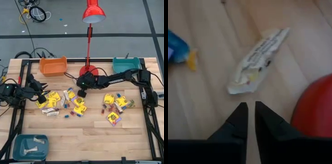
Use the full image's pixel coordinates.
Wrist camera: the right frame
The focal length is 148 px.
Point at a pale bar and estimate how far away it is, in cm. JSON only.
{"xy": [258, 59], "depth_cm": 12.9}
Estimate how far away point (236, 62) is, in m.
0.13
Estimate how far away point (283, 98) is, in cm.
13.1
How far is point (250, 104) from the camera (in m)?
0.12
